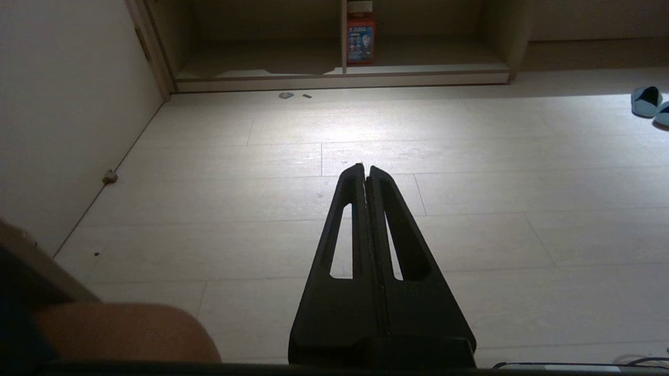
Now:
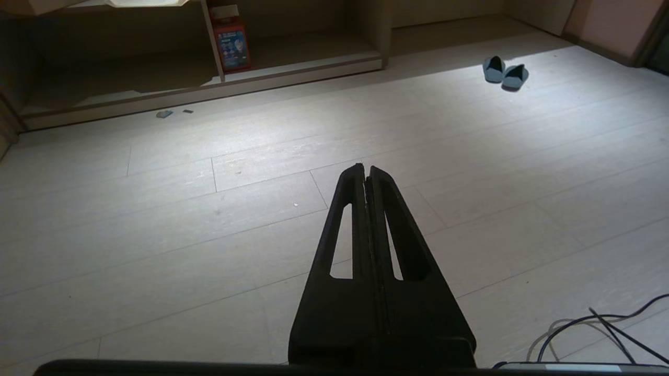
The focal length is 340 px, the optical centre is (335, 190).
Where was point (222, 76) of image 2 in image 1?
[345, 68]
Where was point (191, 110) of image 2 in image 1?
[310, 96]
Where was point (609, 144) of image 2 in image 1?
out of view
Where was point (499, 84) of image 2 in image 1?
[650, 120]
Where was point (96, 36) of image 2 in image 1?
[243, 17]
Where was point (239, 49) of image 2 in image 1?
[365, 44]
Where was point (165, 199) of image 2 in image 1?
[276, 173]
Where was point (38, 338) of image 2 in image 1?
[161, 267]
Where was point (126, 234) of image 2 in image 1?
[239, 197]
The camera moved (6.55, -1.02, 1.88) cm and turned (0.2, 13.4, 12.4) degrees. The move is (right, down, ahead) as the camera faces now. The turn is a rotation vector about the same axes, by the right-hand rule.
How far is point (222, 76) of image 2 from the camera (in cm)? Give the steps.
Match in image 1: (345, 68)
Lens distortion: small
Corrected for the turn = (345, 68) rotated by (-0.2, -13.4, -12.4) degrees = (238, 75)
Disparity in x = 238 − 222 = 16 px
Pixels from centre = 238 − 335 = -97 px
Depth = (focal length × move right − pixels from centre × move ahead) / disparity = (340 × 6.55 − (-97) × 1.88) / 16 = (2227 − (-182.36)) / 16 = 2409.36 / 16 = 150.6 cm
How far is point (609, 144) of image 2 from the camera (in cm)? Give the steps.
Match in image 1: out of view, so can't triangulate
Depth by eye ≈ 127.9 cm
